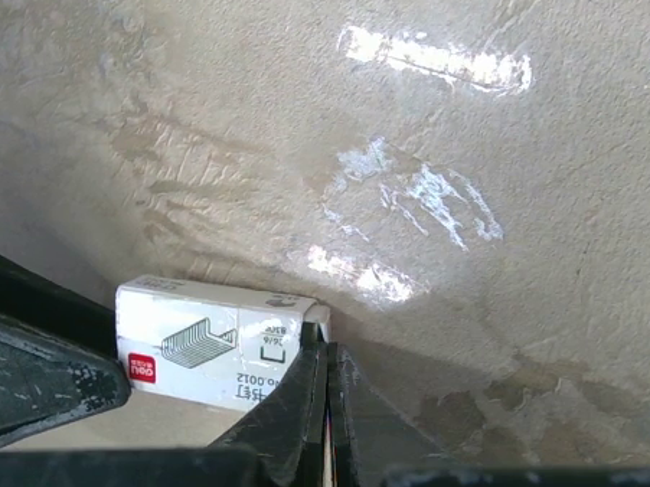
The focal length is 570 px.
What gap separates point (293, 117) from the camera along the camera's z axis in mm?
154

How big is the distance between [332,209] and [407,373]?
47mm

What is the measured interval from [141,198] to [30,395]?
69 millimetres

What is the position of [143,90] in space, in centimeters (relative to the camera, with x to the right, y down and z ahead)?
(-5.6, -4.7, 17.9)

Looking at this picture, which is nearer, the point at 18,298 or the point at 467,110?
the point at 467,110

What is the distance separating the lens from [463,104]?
5.15 inches

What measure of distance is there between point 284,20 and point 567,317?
0.102 m

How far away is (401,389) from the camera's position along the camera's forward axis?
0.484 ft

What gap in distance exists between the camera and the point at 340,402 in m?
0.099

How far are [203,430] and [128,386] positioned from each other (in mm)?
39

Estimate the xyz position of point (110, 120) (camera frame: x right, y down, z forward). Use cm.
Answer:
(-7.0, -4.0, 18.8)

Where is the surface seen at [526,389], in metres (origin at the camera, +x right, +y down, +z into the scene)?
(0.048, 0.035, 0.131)

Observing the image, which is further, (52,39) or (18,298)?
(52,39)

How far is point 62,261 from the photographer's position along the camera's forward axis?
0.211 meters

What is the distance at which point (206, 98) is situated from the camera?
0.167 metres

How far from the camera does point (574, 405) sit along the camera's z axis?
4.96 inches

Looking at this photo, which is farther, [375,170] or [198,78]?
[198,78]

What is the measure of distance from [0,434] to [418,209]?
12.5 centimetres

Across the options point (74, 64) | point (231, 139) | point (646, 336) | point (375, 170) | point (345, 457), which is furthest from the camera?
point (74, 64)

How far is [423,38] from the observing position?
0.133m

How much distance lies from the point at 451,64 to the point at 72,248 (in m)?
0.148

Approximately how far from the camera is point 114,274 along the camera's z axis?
0.647 ft

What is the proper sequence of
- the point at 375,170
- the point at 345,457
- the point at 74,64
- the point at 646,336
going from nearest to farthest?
1. the point at 345,457
2. the point at 646,336
3. the point at 375,170
4. the point at 74,64
